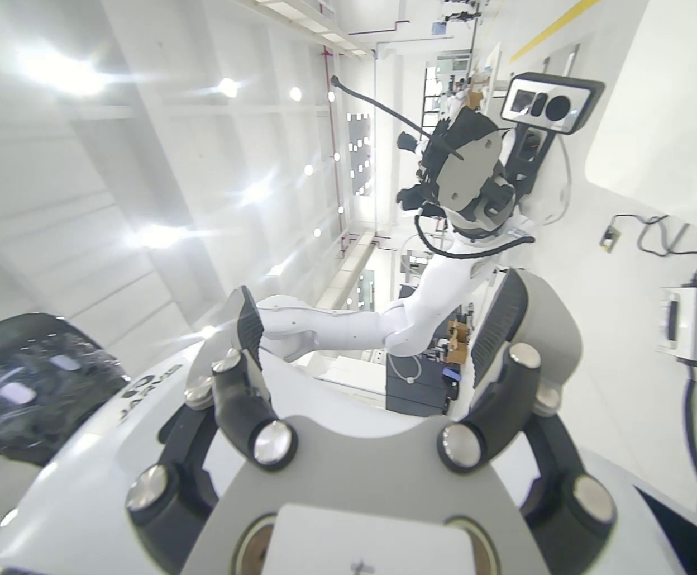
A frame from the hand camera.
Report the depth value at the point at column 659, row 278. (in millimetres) About 930 millimetres.
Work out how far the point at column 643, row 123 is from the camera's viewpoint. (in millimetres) 303 millimetres or so.
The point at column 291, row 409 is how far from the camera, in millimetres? Looks like 321 millimetres.
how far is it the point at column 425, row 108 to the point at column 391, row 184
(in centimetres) I get 220.7 centimetres.
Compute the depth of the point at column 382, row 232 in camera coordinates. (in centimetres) 821.2 centimetres from the camera.
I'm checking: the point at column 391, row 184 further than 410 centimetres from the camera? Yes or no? Yes
